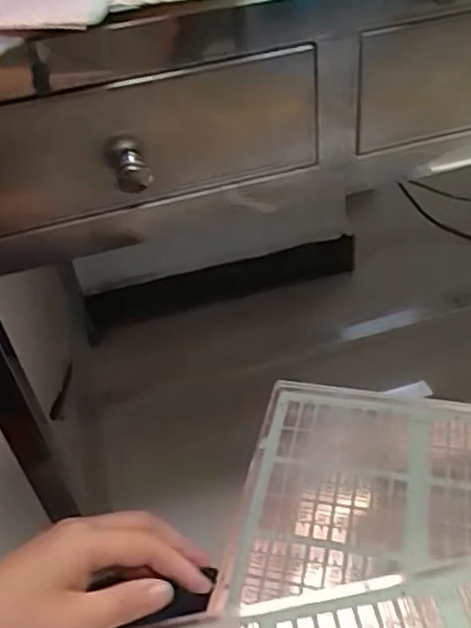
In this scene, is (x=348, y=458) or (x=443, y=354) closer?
(x=348, y=458)

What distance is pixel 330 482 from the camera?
0.449m

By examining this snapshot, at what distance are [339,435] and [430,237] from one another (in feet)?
3.213

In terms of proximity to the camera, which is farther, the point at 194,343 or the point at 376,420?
the point at 194,343

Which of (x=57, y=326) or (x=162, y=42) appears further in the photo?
(x=57, y=326)

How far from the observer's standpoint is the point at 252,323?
115.5 cm

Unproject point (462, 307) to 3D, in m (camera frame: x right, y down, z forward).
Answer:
(0.393, -0.012, 1.095)

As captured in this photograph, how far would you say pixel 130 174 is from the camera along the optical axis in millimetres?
396

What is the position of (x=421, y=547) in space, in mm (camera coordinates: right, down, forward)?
(118, 148, 406)

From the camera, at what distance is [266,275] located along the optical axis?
4.251ft

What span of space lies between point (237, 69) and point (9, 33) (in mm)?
137

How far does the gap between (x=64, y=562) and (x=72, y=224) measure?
21.2 cm

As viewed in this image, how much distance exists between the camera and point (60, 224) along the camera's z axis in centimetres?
42.9

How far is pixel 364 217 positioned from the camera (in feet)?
4.394

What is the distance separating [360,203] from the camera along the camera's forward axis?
1311 mm

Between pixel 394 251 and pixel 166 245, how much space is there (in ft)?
1.795

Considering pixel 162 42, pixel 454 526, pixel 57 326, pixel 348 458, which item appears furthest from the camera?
pixel 57 326

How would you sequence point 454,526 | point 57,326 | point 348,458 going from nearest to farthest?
point 454,526 < point 348,458 < point 57,326

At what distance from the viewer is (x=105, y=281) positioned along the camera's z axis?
117.0 cm

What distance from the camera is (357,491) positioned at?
0.439 meters

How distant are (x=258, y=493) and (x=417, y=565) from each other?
11.5 centimetres

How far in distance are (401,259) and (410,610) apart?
1110mm

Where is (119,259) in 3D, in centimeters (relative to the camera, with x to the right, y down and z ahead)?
(-20.6, -9.7, 113.1)
